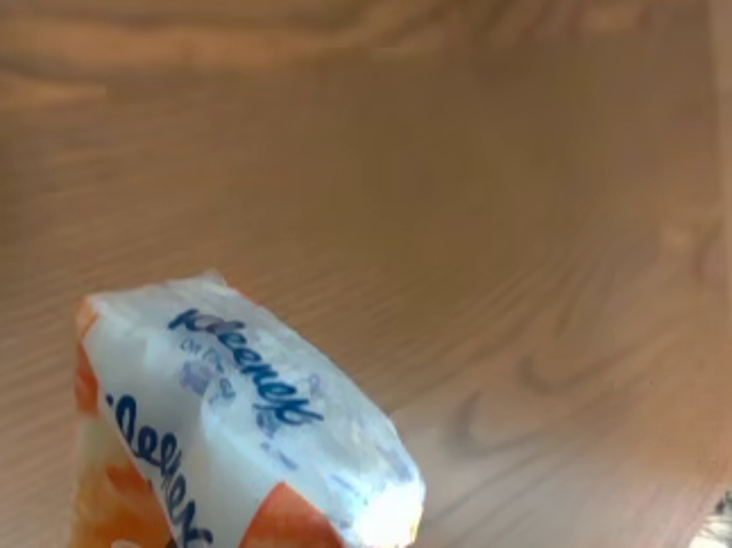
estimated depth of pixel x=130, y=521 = 10.0 cm.
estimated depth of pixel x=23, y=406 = 21.4 cm.
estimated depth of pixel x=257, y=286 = 29.2 cm.
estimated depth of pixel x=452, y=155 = 40.3 cm.
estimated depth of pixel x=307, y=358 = 8.9 cm.
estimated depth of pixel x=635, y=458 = 59.9 cm.
